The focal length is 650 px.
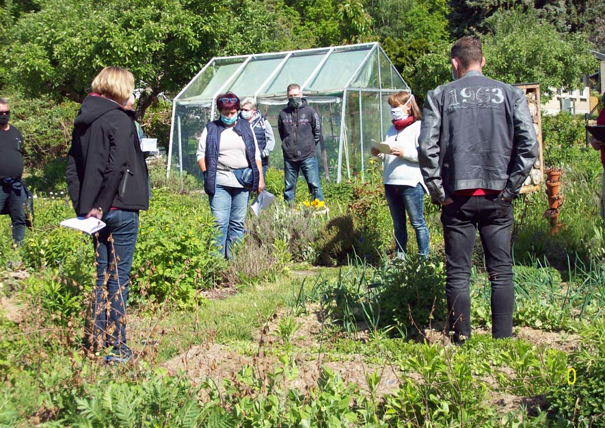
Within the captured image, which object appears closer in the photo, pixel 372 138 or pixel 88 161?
pixel 88 161

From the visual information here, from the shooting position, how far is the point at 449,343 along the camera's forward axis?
12.7ft

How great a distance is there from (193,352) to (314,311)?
3.58 feet

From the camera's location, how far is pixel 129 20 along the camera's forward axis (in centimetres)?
1447

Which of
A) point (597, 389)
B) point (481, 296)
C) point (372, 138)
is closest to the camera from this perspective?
point (597, 389)

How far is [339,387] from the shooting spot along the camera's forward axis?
2.73m

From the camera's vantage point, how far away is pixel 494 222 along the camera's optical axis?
12.6 ft

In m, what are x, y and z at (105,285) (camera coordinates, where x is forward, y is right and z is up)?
(3.60, -1.09, -0.40)

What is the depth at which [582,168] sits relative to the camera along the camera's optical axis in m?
8.62

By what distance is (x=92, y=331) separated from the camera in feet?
12.3

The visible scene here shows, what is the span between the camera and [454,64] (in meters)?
3.95

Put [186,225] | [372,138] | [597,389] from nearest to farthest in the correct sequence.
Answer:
[597,389] < [186,225] < [372,138]

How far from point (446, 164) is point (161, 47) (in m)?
12.0

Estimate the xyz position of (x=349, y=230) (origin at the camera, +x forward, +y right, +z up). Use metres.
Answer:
(6.87, 0.50, -0.17)

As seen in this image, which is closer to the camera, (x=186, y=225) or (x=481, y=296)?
(x=481, y=296)

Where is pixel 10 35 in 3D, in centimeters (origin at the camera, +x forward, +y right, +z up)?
(1747, -781, 475)

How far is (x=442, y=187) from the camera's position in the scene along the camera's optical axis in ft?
12.4

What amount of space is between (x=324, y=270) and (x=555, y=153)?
16.8 ft

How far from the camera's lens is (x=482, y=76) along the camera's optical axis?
3816 millimetres

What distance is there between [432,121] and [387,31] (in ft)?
146

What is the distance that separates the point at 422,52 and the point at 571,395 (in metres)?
27.5

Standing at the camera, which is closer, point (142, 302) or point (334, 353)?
point (334, 353)

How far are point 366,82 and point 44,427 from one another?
426 inches
